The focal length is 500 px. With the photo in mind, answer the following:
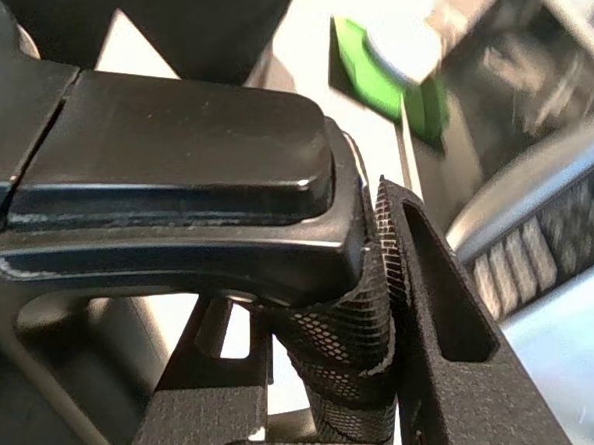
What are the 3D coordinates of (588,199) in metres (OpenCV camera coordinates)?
(0.237, -0.018, 0.409)

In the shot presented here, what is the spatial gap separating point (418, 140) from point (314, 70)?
210 millimetres

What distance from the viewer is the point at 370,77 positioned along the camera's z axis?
2.764 ft

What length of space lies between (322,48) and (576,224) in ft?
1.871

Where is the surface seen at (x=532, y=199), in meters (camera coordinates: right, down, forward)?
(0.212, -0.021, 0.455)

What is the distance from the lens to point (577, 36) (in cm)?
48.2

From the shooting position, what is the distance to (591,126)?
42.4 centimetres

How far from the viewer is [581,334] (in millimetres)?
438

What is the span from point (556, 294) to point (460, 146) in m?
0.255

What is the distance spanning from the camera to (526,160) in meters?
0.477

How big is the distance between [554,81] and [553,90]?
12mm

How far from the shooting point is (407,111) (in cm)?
79.6

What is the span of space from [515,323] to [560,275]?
0.187 ft

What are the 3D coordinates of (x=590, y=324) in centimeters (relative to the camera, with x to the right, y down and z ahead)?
(24.8, 8.7, 42.7)

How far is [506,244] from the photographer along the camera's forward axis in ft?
1.546

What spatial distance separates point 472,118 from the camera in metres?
0.610

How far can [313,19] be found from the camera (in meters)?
0.910

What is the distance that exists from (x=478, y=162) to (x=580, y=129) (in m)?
0.133
